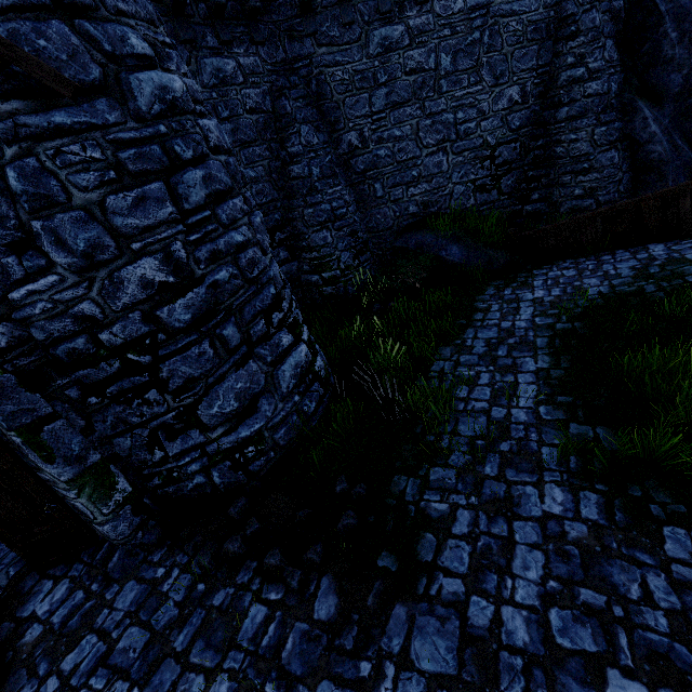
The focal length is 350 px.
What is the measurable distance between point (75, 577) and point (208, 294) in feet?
13.3

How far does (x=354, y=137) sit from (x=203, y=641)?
38.0ft

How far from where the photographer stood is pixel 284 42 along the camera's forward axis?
911cm

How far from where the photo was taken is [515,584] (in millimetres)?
3244

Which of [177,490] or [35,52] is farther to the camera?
[177,490]

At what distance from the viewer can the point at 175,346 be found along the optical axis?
4391 mm

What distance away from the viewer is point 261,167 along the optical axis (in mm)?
9289

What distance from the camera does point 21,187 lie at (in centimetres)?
346

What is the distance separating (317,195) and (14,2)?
7032 millimetres

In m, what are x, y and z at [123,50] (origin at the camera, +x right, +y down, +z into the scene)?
(-2.46, -3.27, 3.83)

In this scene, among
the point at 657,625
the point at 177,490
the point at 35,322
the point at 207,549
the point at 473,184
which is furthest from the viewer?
the point at 473,184

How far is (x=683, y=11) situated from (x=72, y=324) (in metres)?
15.6

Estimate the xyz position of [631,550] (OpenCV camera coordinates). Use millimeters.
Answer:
(2735, 1959, 3309)

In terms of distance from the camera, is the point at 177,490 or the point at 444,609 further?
the point at 177,490

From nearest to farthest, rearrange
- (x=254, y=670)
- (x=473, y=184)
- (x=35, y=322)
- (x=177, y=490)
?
(x=254, y=670) → (x=35, y=322) → (x=177, y=490) → (x=473, y=184)

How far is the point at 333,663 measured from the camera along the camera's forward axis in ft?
10.2

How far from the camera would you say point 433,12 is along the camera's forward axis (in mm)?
9180

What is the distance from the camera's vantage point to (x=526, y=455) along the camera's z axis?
4480 mm

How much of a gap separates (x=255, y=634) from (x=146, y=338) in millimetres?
3444

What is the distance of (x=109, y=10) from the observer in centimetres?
379

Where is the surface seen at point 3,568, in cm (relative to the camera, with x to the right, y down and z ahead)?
(-489, 318, 495)

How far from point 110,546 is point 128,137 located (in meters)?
5.11

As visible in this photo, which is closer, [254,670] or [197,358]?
[254,670]
